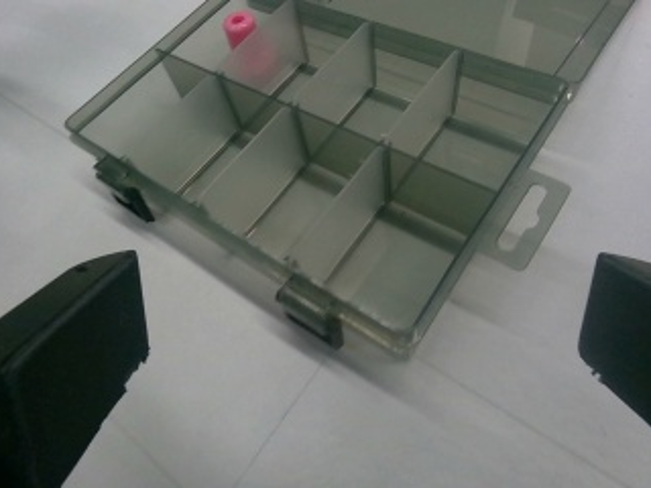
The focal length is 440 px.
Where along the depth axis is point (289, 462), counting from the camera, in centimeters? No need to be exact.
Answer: 17 cm.
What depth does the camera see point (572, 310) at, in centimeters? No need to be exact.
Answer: 18 cm.
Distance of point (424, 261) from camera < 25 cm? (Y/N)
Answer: Y.
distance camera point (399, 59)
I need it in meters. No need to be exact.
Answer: 0.23 m.
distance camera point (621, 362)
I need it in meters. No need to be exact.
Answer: 0.08 m.
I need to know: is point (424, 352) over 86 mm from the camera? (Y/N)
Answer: Y.
